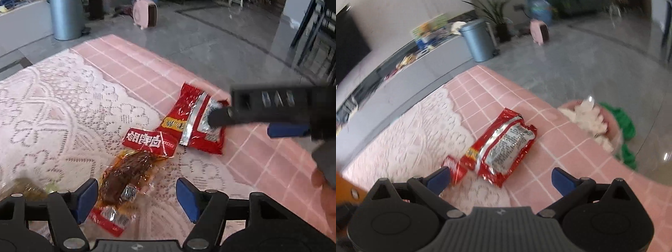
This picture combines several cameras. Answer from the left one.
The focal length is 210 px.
the small red packet near <150, 142> length (cm): 6.5
gripper opening for the small red packet near <150, 142> (cm): 2.5
the grey bin near <67, 12> distance from lens (cm): 119.5
distant one of the small red packet near <150, 142>, the blurred greenish packet near <31, 189>: small red packet
